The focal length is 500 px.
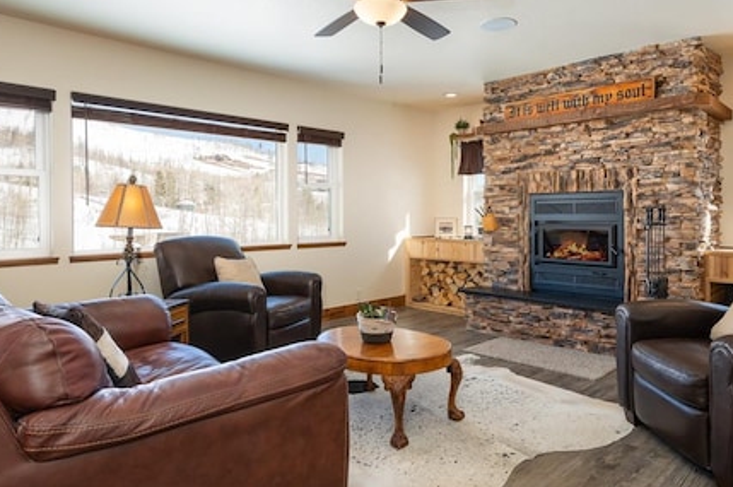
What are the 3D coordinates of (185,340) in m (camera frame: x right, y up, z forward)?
(-1.25, -0.67, 3.68)

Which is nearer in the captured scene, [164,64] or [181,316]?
[181,316]

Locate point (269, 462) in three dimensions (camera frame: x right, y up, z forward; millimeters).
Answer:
(-277, -637, 1530)

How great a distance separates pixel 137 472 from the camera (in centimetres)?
133

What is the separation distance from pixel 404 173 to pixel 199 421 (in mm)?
5352

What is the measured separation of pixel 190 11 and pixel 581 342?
4029 millimetres

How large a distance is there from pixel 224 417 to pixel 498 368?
2.78m

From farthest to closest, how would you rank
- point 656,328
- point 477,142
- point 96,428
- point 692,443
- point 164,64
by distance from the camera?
1. point 477,142
2. point 164,64
3. point 656,328
4. point 692,443
5. point 96,428

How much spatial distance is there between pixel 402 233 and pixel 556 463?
171 inches

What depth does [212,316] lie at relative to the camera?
12.5 feet

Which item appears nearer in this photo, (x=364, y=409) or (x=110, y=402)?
(x=110, y=402)

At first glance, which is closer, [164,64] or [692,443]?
[692,443]

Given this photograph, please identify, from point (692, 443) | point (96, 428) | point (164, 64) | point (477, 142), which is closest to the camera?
point (96, 428)

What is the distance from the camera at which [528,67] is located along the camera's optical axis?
15.3ft

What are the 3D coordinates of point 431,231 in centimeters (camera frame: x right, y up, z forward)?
(91, 17, 685)

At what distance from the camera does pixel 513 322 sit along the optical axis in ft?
15.7

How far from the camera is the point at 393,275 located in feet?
21.1

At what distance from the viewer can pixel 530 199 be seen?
16.3 ft

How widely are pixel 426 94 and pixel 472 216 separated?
1660mm

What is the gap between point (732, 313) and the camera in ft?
8.07

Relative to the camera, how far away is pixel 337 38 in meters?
4.00

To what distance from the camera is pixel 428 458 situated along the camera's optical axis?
8.02 ft

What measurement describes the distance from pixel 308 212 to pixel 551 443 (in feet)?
12.2
